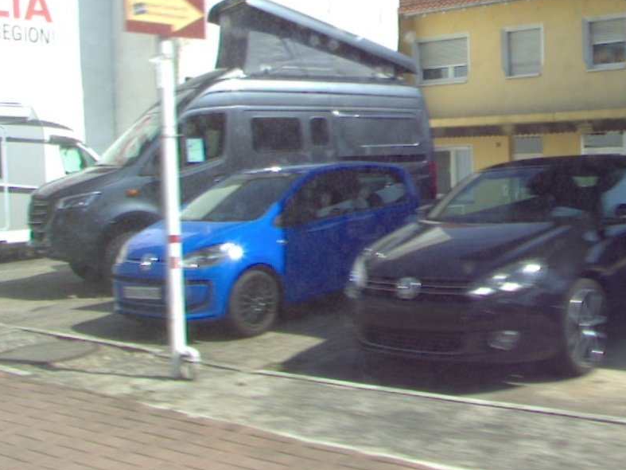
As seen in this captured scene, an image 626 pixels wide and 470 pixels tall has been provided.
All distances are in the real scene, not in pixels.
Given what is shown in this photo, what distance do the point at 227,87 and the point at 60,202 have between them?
8.95ft

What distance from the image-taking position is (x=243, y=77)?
38.7 ft

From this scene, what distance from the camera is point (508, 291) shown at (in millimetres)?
5353

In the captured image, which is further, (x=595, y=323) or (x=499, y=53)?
(x=499, y=53)

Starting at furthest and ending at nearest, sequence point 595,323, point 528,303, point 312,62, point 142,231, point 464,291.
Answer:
1. point 312,62
2. point 142,231
3. point 595,323
4. point 528,303
5. point 464,291

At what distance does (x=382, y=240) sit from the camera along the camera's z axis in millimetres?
5544

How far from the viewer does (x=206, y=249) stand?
7.51m

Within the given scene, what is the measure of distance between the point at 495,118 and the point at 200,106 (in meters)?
11.0

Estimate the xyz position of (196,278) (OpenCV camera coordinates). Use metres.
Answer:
(-1.03, 0.37, 7.42)

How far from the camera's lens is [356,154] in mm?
12300

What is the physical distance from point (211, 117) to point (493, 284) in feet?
22.7

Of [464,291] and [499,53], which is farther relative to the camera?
[499,53]

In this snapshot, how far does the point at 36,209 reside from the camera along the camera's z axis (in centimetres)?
1054

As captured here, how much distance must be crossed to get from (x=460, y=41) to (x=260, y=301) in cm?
1506

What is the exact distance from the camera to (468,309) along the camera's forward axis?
5.11 metres

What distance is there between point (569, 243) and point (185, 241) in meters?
3.46

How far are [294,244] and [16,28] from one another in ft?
40.8

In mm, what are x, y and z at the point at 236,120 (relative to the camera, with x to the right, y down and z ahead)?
(-1057, -1578, 11470)

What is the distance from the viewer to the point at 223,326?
25.4 feet

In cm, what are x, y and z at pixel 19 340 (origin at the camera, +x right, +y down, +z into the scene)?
(-245, 85, 720)

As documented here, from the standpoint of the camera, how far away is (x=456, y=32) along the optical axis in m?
22.0

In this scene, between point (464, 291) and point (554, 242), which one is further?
point (554, 242)

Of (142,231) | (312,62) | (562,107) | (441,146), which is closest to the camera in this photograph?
(142,231)
